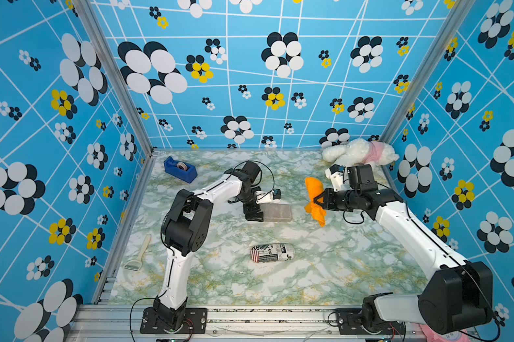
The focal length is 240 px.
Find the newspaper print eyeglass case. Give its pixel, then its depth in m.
(264, 252), 0.861 m
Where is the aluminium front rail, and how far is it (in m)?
(93, 331), 0.745 m
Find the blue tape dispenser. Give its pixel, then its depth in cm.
(187, 173), 106.1 cm
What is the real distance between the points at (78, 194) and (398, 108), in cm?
129.0
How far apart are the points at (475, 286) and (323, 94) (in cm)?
81.8
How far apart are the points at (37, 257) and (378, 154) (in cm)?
126.2
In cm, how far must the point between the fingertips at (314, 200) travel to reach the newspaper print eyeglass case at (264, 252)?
25.8
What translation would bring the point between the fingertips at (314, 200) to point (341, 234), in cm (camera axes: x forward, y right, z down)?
10.3, 13.5, 14.7
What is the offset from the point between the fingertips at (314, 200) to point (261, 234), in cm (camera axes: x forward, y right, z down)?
10.2, -17.8, 14.7
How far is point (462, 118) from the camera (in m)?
0.791
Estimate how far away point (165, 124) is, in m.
1.154
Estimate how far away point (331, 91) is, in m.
1.024
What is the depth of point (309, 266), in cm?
86.3
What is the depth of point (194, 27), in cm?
82.6
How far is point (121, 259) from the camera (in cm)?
88.5
